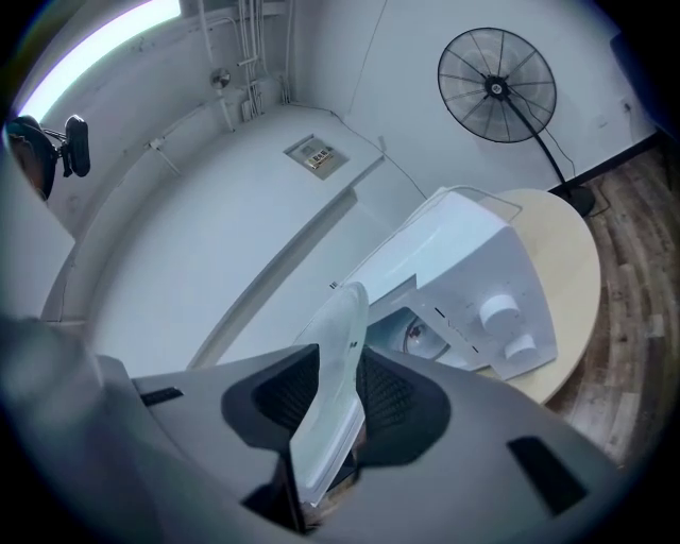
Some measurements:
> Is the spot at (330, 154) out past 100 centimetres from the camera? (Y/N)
Y
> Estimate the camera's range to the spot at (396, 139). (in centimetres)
Close to 140.3 centimetres.
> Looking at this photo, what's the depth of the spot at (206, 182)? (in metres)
The spot at (206, 182) sits about 1.161 metres away.
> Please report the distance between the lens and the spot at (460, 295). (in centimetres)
Roughly 12.7 centimetres from the viewpoint.
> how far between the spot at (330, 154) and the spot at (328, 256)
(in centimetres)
The distance is about 113.7 centimetres.
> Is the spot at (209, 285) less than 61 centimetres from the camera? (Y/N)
N
